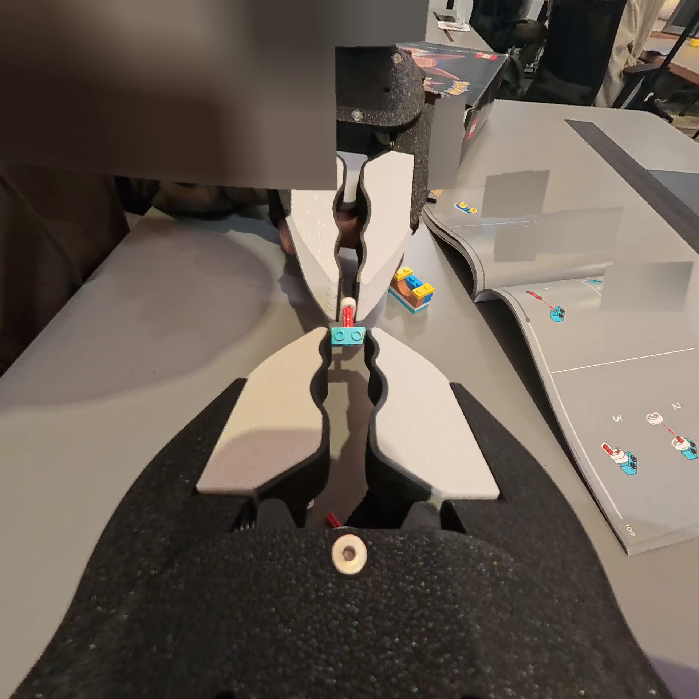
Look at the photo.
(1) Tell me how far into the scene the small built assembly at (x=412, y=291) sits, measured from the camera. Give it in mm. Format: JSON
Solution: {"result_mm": 225}
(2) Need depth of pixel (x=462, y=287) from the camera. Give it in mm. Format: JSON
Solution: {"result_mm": 257}
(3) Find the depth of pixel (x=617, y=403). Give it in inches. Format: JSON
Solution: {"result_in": 7.3}
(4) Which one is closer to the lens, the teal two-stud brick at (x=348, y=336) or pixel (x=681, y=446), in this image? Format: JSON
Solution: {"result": "teal two-stud brick at (x=348, y=336)"}
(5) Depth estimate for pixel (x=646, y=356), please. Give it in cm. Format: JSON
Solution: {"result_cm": 19.9}
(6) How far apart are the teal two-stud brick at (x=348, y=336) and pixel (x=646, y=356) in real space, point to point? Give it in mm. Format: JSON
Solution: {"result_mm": 211}
